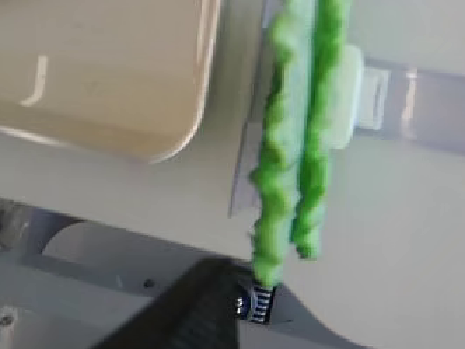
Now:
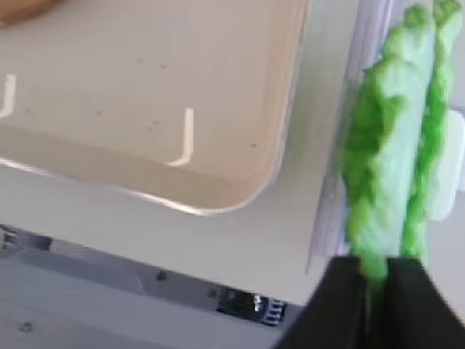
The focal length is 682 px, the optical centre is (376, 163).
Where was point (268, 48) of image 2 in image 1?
[196, 8]
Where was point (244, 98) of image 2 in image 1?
[175, 57]
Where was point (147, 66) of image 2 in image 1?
[85, 30]
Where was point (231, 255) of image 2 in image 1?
[166, 210]
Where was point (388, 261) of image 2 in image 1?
on the gripper
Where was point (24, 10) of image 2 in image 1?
out of view
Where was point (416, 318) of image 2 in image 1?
on the gripper
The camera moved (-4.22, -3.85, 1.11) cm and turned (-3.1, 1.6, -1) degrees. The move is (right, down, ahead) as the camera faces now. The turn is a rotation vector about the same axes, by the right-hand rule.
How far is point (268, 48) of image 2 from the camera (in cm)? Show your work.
Same point in image 1: (196, 8)
Lens distortion: small
Without the rotation = (196, 8) rotated by (3.1, -1.6, 1) degrees = (176, -36)
Disparity in x = 176 - 268 = -92 px
Pixels from centre = 176 - 376 = -200 px
Depth = (focal length * move right - pixels from centre * move ahead) / disparity = (682 * (-4.22) - (-200) * 1.11) / (-92) = (-2878.04 - (-222)) / (-92) = -2656.04 / (-92) = 28.9 cm
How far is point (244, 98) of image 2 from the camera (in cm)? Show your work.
Same point in image 1: (175, 57)
Lens distortion: small
Without the rotation = (175, 57) rotated by (3.1, -1.6, 1) degrees = (154, 14)
Disparity in x = 154 - 244 = -90 px
Pixels from centre = 154 - 376 = -222 px
Depth = (focal length * move right - pixels from centre * move ahead) / disparity = (682 * (-4.22) - (-222) * 1.11) / (-90) = (-2878.04 - (-246.42)) / (-90) = -2631.62 / (-90) = 29.2 cm
